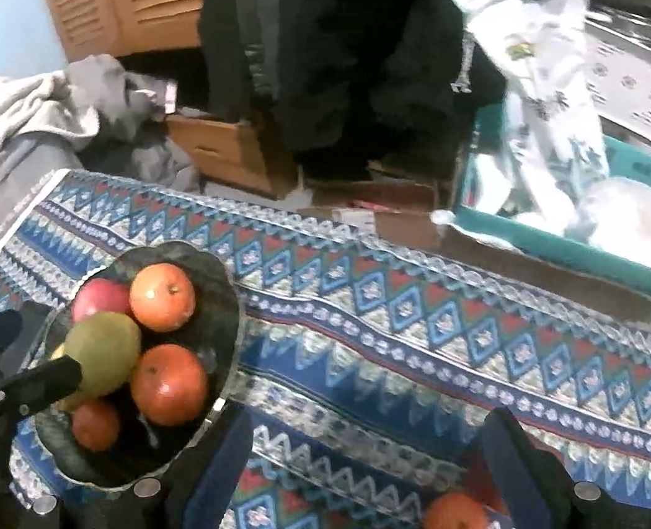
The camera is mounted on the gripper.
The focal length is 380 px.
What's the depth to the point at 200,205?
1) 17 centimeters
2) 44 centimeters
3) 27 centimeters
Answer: 2
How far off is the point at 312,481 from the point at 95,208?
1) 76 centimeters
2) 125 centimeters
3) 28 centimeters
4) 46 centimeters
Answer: 4
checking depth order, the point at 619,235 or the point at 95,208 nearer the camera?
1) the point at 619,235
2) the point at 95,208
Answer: 1
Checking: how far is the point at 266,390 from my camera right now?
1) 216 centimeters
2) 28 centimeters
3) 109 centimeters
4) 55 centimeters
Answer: 2
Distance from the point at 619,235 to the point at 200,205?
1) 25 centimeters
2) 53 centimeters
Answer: 2
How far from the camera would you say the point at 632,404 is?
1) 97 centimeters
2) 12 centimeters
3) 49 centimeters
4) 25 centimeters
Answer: 4
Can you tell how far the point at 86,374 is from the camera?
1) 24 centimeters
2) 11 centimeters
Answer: 1
